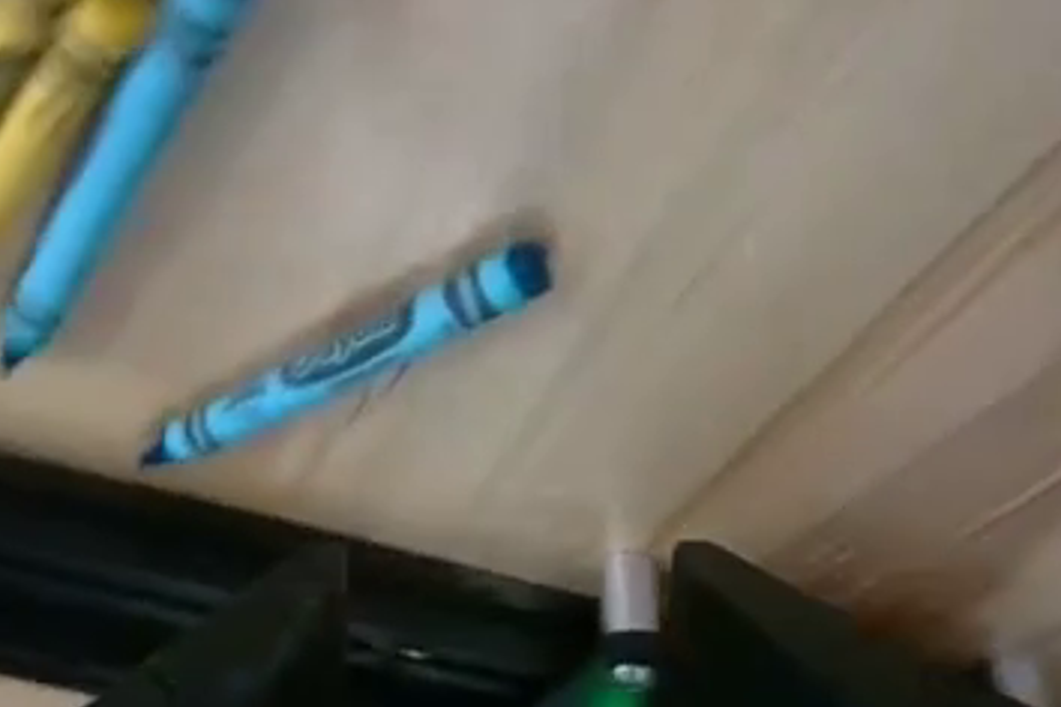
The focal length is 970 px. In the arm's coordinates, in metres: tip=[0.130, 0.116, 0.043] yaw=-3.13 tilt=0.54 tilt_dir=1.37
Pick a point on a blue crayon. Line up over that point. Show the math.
Blue crayon: pixel (502, 283)
Spot straight below the gripper: (536, 302)
Error right in the image ~ -0.005 m
Error up in the image ~ 0.004 m
Image right, in the arm's axes = (cos(yaw), sin(yaw)) = (cos(-3.13), sin(-3.13)) = (-1.000, -0.012)
Image up, in the arm's axes = (-sin(yaw), cos(yaw)) = (0.012, -1.000)
Move = error right * image right + error up * image up = -0.005 * (-1.000, -0.012) + 0.004 * (0.012, -1.000) = (0.005, -0.004) m
Goal = tip + move = (0.130, 0.116) + (0.005, -0.004) = (0.135, 0.112) m
Distance to move = sqrt(0.005**2 + (-0.004)**2) = 0.006 m
Lined up before the move (within 0.02 m)? 0.006 < 0.02, so yes
